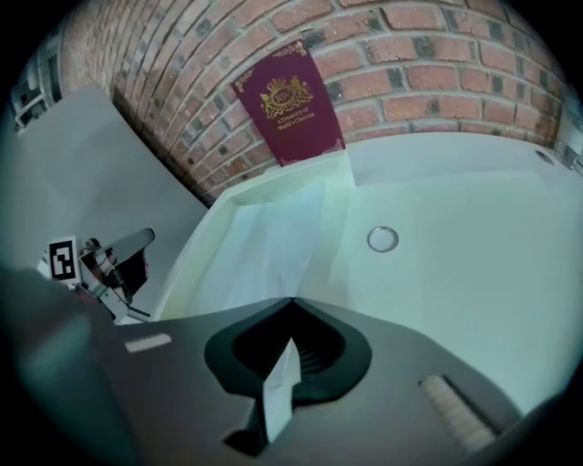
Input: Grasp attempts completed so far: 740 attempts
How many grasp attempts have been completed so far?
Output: 740 grasp attempts have been completed so far.
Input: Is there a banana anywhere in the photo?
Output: No, there is no banana in the photo.
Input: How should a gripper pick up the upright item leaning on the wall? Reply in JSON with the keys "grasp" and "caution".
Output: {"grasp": "pinch it across its thin edge", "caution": "hold it gently so the cover is not bent or scratched"}
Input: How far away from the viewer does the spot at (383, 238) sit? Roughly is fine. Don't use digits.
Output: Twelve centimetres
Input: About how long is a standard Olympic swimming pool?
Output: A standard Olympic swimming pool is 50 metres long.
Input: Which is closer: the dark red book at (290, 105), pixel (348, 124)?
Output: The dark red book at (290, 105)
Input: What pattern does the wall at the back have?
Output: The wall has a pattern of reddish bricks separated by pale mortar lines.
